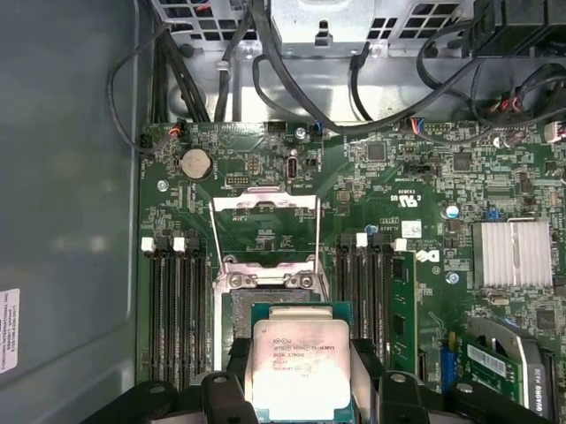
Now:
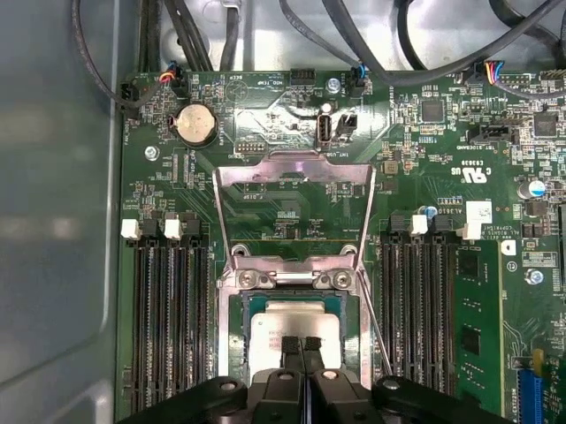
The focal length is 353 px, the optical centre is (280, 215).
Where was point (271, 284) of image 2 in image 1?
[253, 285]
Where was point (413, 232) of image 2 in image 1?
[357, 245]
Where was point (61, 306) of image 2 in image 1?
[101, 301]
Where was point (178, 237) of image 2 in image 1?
[183, 250]
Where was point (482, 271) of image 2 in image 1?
[405, 274]
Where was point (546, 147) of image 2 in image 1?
[462, 179]
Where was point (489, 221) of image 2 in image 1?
[419, 236]
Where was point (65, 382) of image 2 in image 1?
[103, 355]
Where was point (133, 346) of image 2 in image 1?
[150, 332]
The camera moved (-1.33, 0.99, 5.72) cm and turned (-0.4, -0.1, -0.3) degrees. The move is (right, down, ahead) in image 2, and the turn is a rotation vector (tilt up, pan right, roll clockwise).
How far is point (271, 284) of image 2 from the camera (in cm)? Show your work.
In image 1: (253, 285)
Lens distortion: small
With the camera's turn undone = (253, 285) rotated by (0.4, 0.1, 0.3) degrees = (253, 282)
Disparity in x = 253 - 271 = -18 px
Pixels from centre = 253 - 280 = -27 px
Depth = (focal length * move right - pixels from centre * move ahead) / disparity = (353 * (-1.33) - (-27) * 5.72) / (-18) = (-469.49 - (-154.44)) / (-18) = -315.05 / (-18) = 17.5 cm
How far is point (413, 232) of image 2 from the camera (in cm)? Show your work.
In image 1: (357, 245)
Lens distortion: small
With the camera's turn undone = (357, 245) rotated by (0.4, 0.1, 0.3) degrees = (357, 243)
Disparity in x = 357 - 413 = -56 px
Pixels from centre = 357 - 280 = 77 px
Depth = (focal length * move right - pixels from centre * move ahead) / disparity = (353 * (-1.33) - 77 * 5.72) / (-56) = (-469.49 - 440.44) / (-56) = -909.93 / (-56) = 16.2 cm
